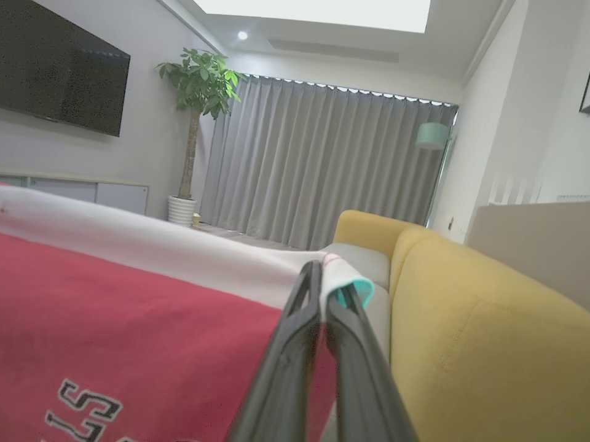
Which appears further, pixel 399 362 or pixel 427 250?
pixel 427 250

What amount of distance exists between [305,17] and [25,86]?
232.1cm

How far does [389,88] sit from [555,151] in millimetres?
2645

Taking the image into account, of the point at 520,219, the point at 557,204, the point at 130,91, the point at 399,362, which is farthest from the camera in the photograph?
the point at 130,91

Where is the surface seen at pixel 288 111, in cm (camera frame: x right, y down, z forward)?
(-7.5, -143.0, 411.3)

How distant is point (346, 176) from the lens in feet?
12.753

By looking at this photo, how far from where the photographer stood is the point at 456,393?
0.461 meters

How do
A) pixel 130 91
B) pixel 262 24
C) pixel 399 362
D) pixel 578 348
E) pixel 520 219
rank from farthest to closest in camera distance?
pixel 262 24 > pixel 130 91 > pixel 520 219 > pixel 399 362 > pixel 578 348

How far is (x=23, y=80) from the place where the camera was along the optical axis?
2.145m

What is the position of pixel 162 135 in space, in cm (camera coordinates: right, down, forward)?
(-141.7, -91.0, 346.0)

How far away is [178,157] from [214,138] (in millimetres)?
795

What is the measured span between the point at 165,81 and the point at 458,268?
353.1cm

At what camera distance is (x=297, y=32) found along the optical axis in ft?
11.668

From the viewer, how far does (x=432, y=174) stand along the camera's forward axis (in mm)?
3584

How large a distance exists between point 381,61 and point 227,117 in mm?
2123

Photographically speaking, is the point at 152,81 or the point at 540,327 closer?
the point at 540,327

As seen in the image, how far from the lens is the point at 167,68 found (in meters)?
3.277

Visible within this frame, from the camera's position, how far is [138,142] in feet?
10.458

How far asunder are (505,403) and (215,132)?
447.3 centimetres

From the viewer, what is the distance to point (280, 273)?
0.362 ft

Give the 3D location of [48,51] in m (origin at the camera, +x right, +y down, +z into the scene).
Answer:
(-1.708, -1.180, 2.260)

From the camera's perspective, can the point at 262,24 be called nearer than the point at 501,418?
No

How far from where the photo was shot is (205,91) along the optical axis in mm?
3570
